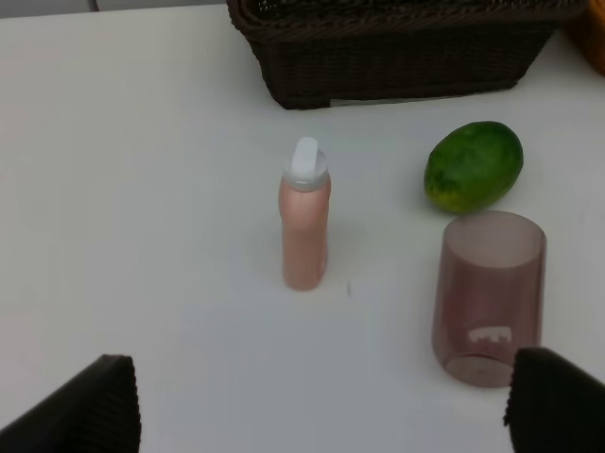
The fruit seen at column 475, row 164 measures 8 cm across.
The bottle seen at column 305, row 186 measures 3 cm across.
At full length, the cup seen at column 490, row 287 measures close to 11 cm.
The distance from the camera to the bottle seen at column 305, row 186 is 33 cm.
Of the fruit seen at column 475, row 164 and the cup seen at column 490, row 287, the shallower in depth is the cup.
